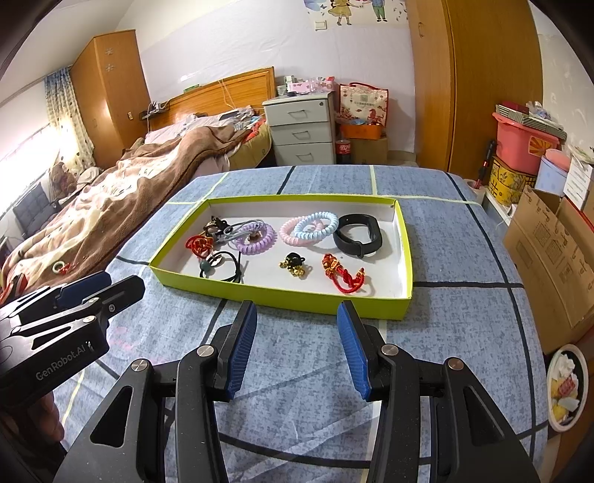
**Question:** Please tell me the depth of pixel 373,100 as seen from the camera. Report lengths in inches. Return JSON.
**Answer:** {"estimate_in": 49.7}

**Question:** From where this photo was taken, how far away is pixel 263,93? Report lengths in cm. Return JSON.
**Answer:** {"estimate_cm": 144.0}

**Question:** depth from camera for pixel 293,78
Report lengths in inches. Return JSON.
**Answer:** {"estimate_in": 54.6}

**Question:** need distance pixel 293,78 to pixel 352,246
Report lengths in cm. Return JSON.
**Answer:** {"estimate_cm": 173.9}

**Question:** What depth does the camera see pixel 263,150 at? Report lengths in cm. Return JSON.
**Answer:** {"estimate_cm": 129.5}

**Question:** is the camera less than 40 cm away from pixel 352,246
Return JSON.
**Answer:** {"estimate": true}

